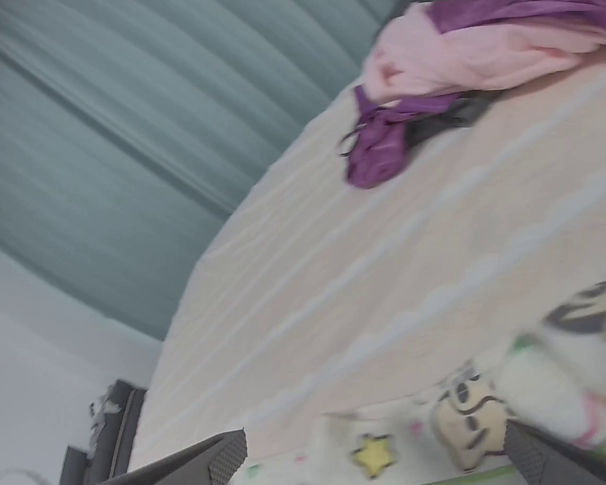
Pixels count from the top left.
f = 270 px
[INFO] nearer to lens (point x=513, y=251 / point x=314, y=145): point x=513, y=251
[INFO] estimated depth of point x=459, y=371: 103 mm
[INFO] point x=289, y=94 z-depth: 1344 mm
[INFO] point x=531, y=226 range from camera: 115 mm
[INFO] 3D distance between point x=531, y=226 and point x=513, y=251: 18 mm
